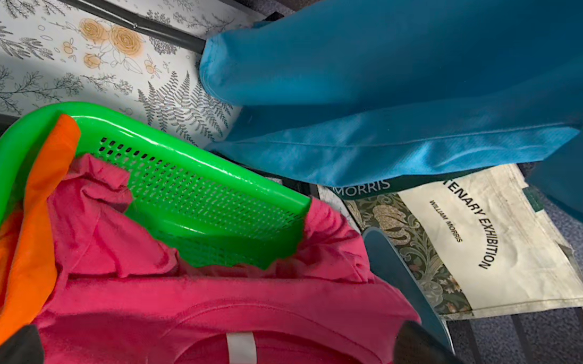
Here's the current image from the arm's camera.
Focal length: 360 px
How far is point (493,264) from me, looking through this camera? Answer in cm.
The camera is 62 centimeters from point (493,264).

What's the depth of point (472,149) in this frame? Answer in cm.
Maybe 29 centimeters.

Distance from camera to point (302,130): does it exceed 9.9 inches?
yep

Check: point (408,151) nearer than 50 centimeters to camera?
yep

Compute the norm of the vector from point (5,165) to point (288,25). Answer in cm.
roughly 30 centimeters

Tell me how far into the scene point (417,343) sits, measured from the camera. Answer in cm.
Roughly 10 centimeters from the viewpoint.

